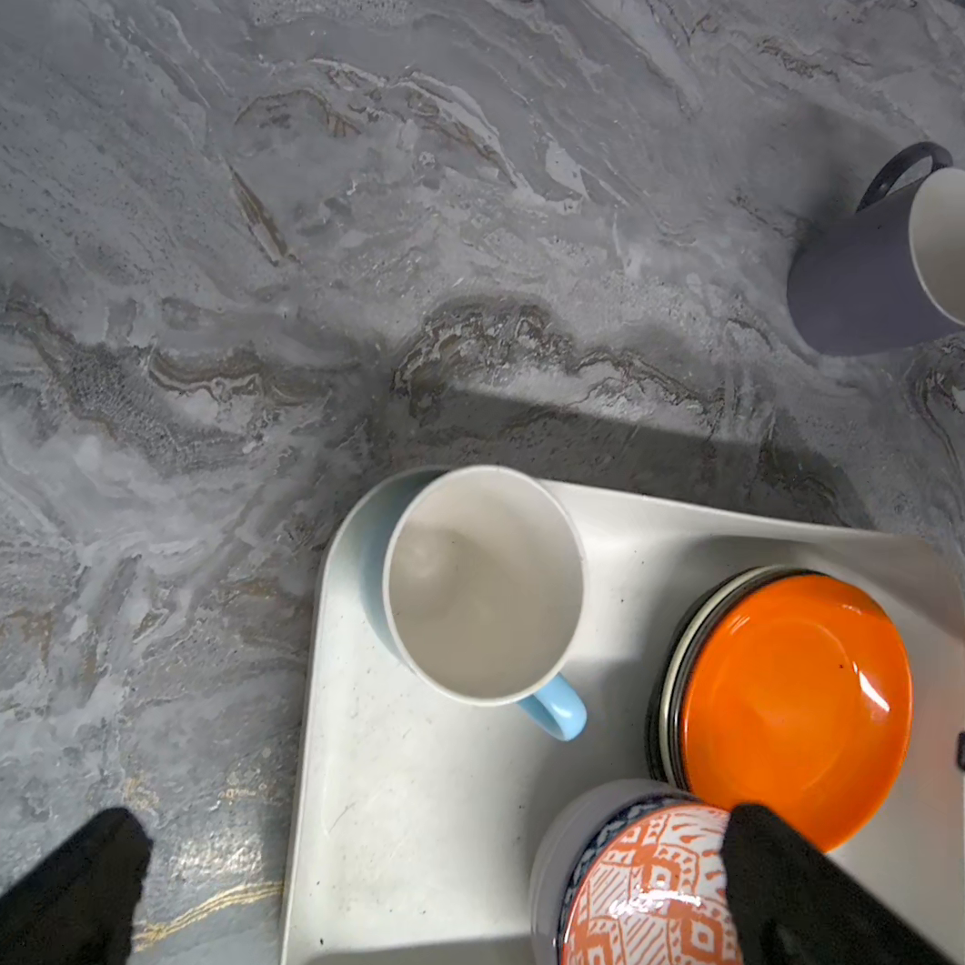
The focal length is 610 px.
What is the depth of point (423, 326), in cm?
34.1
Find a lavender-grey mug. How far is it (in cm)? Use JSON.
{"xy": [891, 257], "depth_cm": 35.1}
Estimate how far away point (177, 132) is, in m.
0.309
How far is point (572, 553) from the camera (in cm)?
24.1
